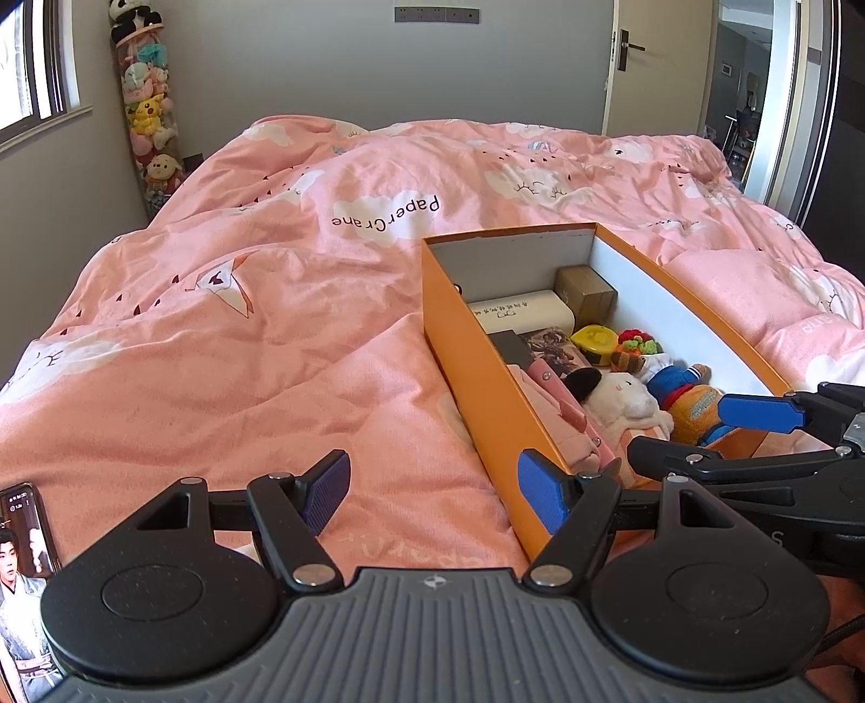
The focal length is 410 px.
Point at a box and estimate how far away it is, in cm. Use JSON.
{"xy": [584, 291], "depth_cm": 41.0}
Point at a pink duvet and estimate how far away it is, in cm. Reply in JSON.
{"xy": [247, 335], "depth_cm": 37.1}
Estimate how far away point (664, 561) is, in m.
0.057
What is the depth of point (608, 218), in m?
0.642
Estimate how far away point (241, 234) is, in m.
0.501
